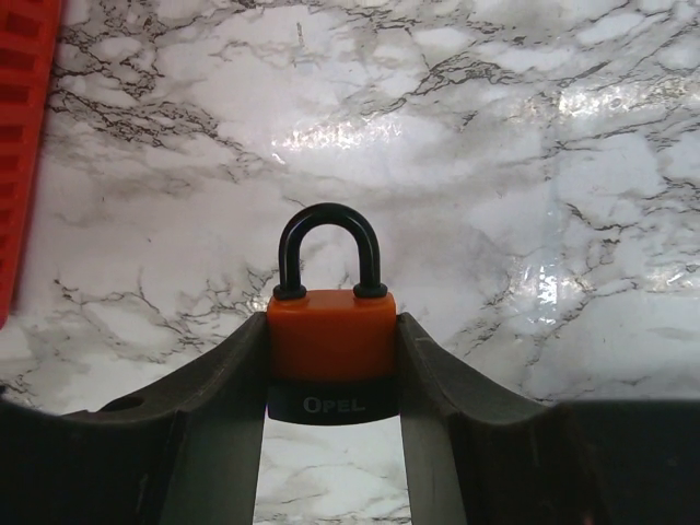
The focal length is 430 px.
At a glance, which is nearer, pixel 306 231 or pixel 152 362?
pixel 306 231

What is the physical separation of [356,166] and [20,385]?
25.4 centimetres

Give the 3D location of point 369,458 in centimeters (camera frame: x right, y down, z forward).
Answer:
(0.9, 10.8, 24.2)

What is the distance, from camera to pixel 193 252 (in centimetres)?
22.6

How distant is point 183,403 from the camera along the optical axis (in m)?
0.07

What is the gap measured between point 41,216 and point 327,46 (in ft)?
0.60

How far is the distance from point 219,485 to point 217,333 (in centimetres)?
15.8

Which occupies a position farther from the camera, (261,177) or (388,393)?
(261,177)

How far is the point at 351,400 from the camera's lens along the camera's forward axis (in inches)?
5.24

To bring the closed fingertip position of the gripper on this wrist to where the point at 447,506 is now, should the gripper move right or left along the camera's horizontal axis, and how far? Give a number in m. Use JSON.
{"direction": "right", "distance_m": 0.022}

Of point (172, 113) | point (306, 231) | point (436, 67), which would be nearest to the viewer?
point (306, 231)

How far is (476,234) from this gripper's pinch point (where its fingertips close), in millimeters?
90

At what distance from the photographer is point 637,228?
19.0cm

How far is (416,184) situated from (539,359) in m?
0.11

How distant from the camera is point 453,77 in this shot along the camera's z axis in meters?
0.19

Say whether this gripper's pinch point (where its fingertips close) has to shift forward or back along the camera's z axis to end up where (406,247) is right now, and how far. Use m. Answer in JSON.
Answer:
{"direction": "forward", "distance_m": 0.059}

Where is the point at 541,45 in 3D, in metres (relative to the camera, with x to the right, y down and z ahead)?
(0.079, -0.093, 0.178)

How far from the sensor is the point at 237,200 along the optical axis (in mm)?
216

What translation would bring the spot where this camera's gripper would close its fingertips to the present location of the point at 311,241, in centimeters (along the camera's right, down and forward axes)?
(-1.5, -3.2, 6.6)

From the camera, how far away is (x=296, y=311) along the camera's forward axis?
13.2 centimetres

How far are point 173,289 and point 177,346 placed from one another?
34mm

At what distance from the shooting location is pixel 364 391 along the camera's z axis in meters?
0.13

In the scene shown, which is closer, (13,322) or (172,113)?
(172,113)

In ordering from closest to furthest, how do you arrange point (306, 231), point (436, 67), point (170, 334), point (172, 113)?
point (306, 231)
point (436, 67)
point (172, 113)
point (170, 334)

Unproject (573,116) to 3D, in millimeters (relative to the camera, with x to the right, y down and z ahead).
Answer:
(95, -65, 183)

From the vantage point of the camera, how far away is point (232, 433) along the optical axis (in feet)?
0.31

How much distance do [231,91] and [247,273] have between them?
9.0 centimetres
